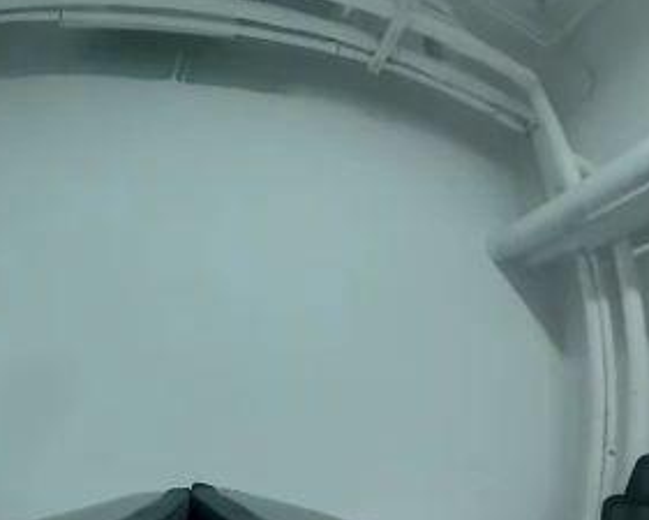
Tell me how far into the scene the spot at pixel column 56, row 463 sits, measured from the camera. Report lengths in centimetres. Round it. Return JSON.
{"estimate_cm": 77}
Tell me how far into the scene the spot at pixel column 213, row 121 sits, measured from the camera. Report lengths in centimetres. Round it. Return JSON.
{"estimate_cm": 157}
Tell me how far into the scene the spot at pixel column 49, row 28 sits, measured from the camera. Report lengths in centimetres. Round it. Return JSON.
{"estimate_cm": 152}
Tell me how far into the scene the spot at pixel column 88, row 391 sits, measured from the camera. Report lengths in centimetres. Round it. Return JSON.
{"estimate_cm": 91}
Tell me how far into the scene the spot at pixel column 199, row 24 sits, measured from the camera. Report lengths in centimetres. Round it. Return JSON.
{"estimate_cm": 145}
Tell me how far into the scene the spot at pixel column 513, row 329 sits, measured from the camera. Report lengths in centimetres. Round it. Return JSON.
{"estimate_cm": 175}
